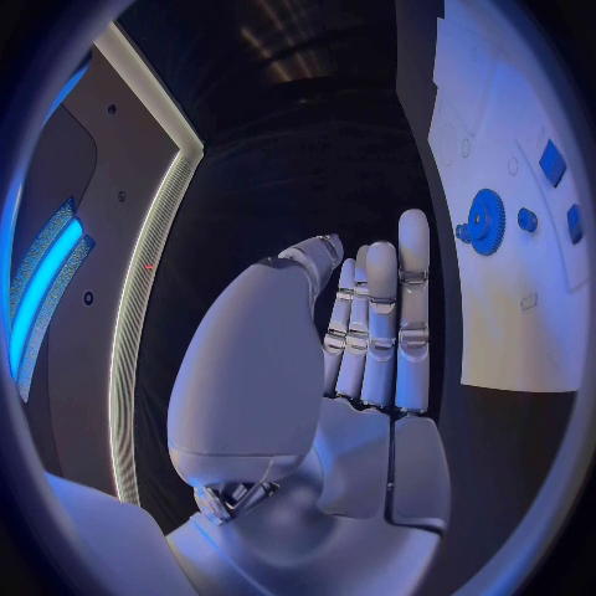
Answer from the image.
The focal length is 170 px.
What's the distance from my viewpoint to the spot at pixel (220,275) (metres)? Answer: 0.926 metres
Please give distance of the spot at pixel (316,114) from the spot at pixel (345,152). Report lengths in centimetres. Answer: 48.7 centimetres
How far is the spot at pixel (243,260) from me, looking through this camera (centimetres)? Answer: 90.3 centimetres
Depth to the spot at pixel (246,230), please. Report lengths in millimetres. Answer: 951 millimetres
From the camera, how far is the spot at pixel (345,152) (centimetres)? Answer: 90.2 centimetres
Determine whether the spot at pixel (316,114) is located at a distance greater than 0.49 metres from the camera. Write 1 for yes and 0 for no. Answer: 1
